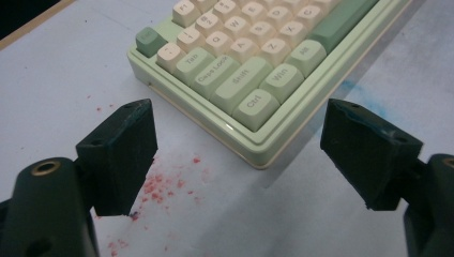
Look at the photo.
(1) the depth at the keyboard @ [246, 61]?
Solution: about 146 mm
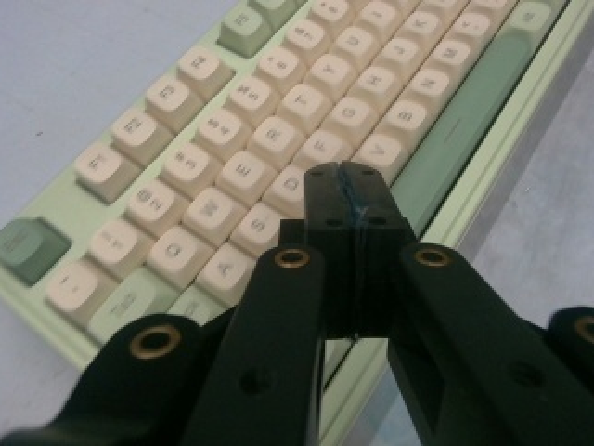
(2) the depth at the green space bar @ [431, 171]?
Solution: about 143 mm
